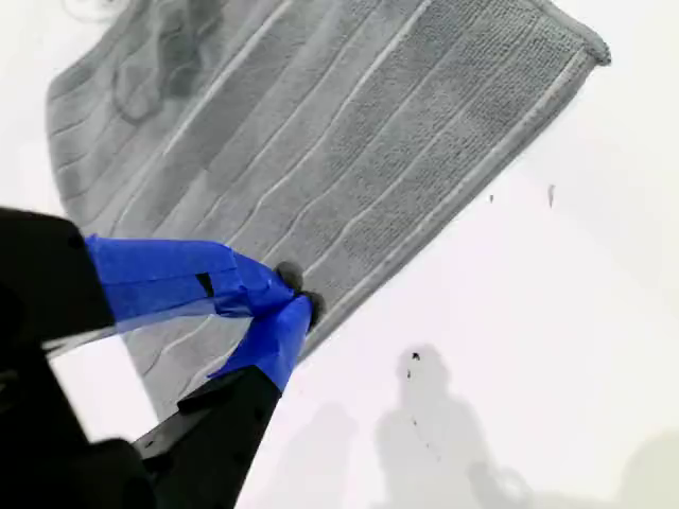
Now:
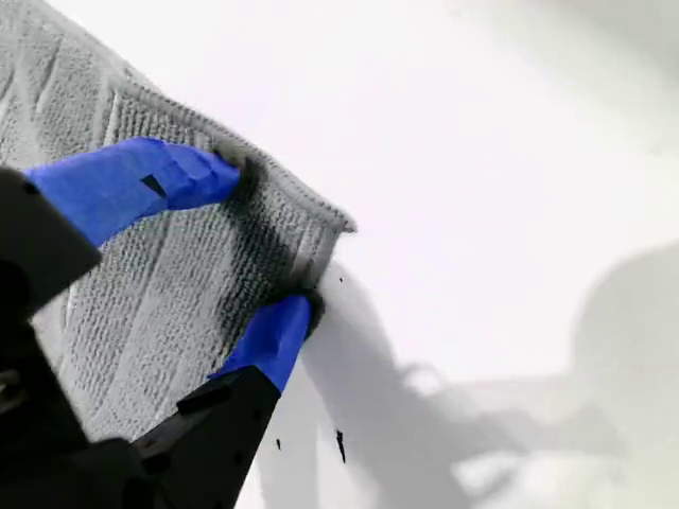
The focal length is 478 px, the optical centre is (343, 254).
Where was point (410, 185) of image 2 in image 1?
[652, 45]
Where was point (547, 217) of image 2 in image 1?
out of view
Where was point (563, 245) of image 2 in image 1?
out of view
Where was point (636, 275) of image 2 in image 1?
out of view
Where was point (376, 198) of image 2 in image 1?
[623, 53]
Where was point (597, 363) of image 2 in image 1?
out of view
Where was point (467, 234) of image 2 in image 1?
out of view
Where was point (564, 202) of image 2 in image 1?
out of view
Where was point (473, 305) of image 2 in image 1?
out of view
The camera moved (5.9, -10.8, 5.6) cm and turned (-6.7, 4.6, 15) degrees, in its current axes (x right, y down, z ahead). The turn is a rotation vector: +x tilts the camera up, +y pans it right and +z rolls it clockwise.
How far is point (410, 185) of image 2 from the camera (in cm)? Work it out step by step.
Same point in image 1: (652, 45)
Lens distortion: small
Without the rotation = (652, 45) rotated by (6.7, -4.6, -15) degrees = (547, -86)
Disparity in y = -86 − 185 = -271 px
Pixels from centre = -86 − 254 = -340 px
Depth = (focal length × move down − pixels from centre × move ahead) / disparity = (478 × (-10.8) − (-340) × 5.6) / (-271) = (-5162.4 − (-1904)) / (-271) = -3258.4 / (-271) = 12.0 cm
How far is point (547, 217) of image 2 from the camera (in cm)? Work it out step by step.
Same point in image 1: out of view, so can't triangulate
Depth by eye ≈ 10.8 cm
